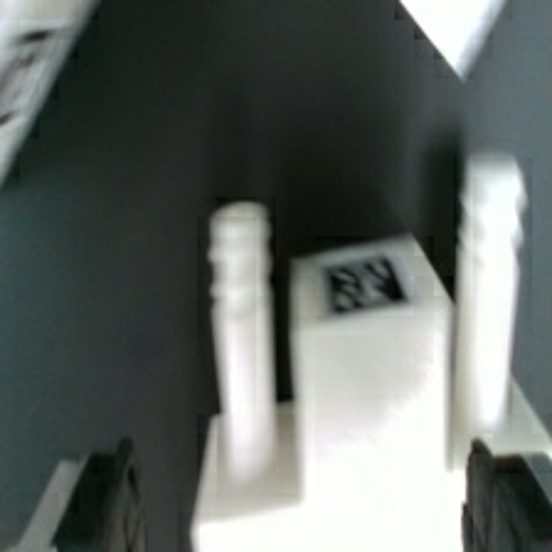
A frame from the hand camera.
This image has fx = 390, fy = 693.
**Question:** Camera distance of point <264, 459>?
**Answer:** Approximately 121 millimeters

**Question:** How far back from the lens is point <432, 471>?
**Answer:** Approximately 110 millimeters

**Question:** Say the depth of point <518, 368>.
**Answer:** Approximately 136 millimeters

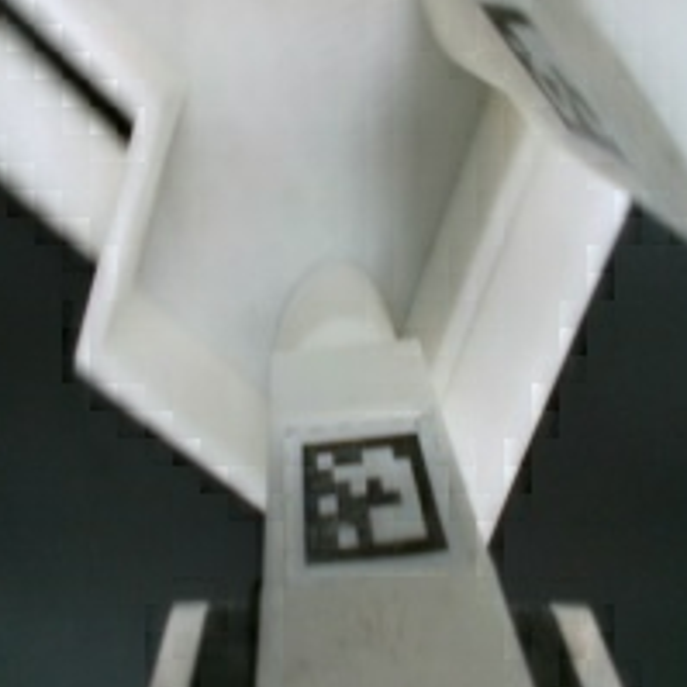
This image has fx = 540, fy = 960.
**Question:** Camera distance of point <271, 257>?
**Answer:** Approximately 140 millimeters

**Question:** How far back from the lens is point <543, 478>?
**Answer:** Approximately 161 millimeters

**Question:** Say the depth of point <619, 574>.
**Answer:** Approximately 170 millimeters

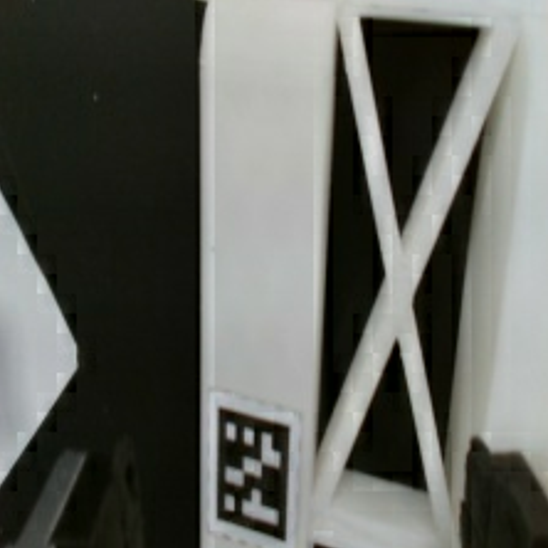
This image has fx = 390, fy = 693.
**Question:** Camera distance of point <265, 169>?
**Answer:** Approximately 92 millimeters

**Question:** How far back from the lens is point <502, 196>?
**Answer:** Approximately 90 millimeters

**Question:** Say the depth of point <403, 285>.
**Answer:** Approximately 99 millimeters

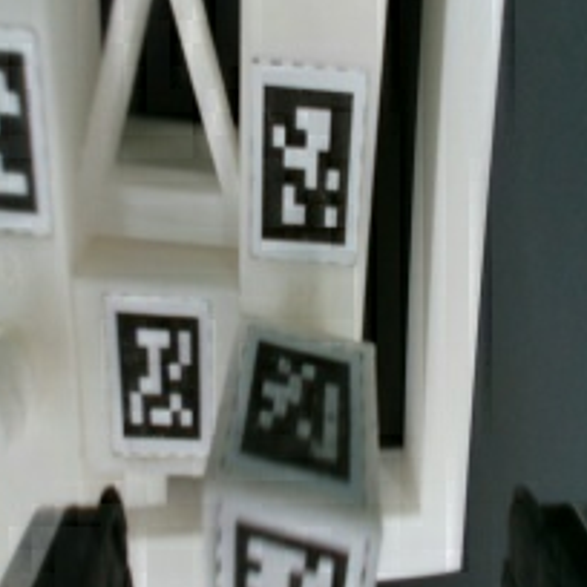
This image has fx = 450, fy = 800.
**Question:** Camera distance of point <338, 214>?
**Answer:** Approximately 107 millimeters

**Question:** How far back from the lens is point <237, 30>?
**Answer:** Approximately 191 millimeters

**Question:** Say the depth of point <510, 271>.
**Answer:** Approximately 218 millimeters

